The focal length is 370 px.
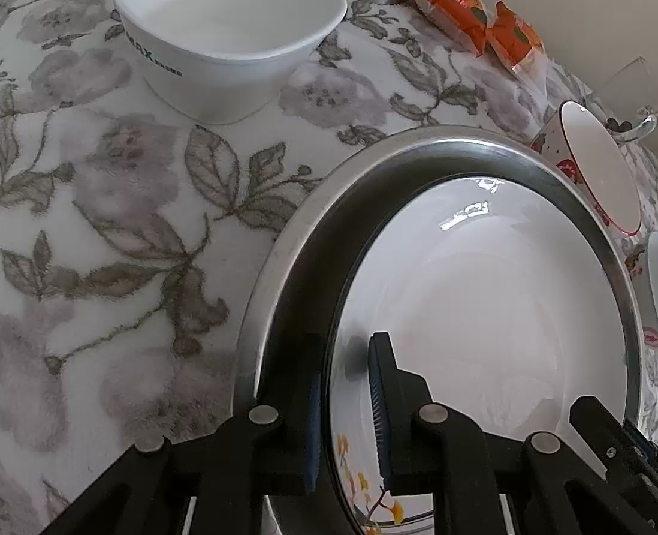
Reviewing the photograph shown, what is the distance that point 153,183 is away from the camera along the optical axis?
0.518 feet

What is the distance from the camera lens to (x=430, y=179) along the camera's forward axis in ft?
0.455

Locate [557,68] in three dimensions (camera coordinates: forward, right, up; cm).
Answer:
(36.0, 29.6, 25.7)

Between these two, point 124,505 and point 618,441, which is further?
point 618,441

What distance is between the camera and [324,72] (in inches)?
8.42

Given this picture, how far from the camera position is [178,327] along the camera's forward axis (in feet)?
0.480

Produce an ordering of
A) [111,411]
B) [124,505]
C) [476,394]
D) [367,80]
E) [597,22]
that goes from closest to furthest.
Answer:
1. [124,505]
2. [111,411]
3. [476,394]
4. [367,80]
5. [597,22]

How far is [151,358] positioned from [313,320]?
80mm

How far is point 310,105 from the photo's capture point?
20.2cm

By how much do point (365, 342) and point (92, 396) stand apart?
0.378 ft

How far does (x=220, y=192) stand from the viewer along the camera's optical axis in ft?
0.553

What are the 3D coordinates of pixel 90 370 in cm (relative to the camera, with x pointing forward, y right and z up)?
(12.7, -10.0, -4.4)

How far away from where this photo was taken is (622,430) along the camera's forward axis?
11.6cm

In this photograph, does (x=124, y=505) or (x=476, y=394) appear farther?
(x=476, y=394)

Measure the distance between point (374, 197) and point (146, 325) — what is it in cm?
10.7

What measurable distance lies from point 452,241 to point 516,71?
0.249m

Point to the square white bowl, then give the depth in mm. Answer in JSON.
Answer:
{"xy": [225, 23], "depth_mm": 195}

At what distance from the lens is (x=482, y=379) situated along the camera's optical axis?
0.496 ft
